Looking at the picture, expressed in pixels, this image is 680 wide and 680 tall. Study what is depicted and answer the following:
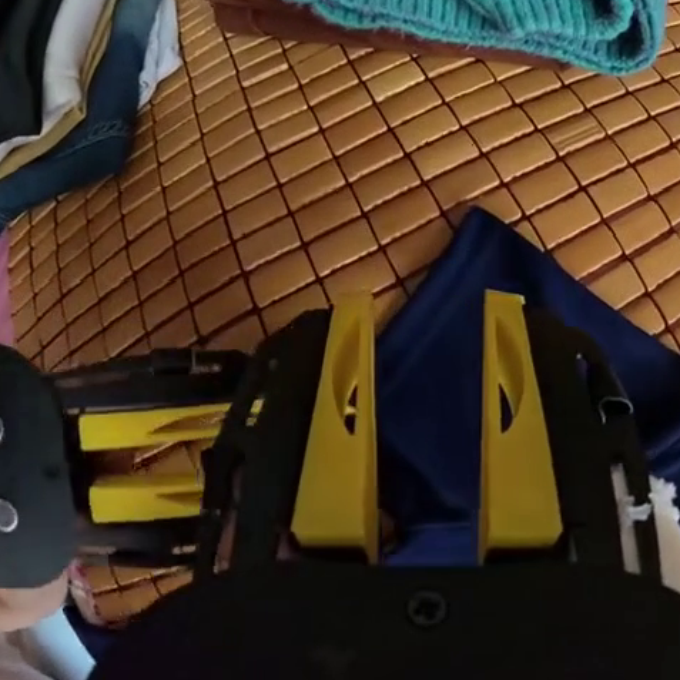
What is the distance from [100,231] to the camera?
28.5cm

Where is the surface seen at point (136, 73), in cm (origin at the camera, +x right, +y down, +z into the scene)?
(-17.5, -20.1, 26.0)

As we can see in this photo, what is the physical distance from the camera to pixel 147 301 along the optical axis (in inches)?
10.39

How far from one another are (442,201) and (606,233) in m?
0.099

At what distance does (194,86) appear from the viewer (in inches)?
10.94

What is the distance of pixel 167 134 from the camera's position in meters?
0.279

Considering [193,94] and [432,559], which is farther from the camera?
[193,94]

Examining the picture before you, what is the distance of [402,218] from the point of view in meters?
0.221

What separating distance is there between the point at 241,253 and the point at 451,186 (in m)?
0.134

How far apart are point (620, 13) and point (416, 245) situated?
16.5cm

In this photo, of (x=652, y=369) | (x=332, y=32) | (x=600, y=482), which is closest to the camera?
(x=600, y=482)

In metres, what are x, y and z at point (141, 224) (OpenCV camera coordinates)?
(-0.147, -0.078, 0.271)

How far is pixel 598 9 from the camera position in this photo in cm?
12.3

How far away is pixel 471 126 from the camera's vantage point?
0.707 feet

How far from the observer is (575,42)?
14.8 centimetres

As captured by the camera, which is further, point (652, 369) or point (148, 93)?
point (148, 93)

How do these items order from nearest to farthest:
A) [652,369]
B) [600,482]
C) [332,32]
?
[600,482], [652,369], [332,32]

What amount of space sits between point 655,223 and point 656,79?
4.80 inches

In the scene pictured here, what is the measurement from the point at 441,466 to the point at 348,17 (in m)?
0.242

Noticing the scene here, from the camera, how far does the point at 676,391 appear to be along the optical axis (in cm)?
16.4

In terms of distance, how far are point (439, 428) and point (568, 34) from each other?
0.212 m

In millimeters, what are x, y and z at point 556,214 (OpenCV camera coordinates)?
(121, -70, 196)

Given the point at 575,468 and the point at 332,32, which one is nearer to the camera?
the point at 575,468
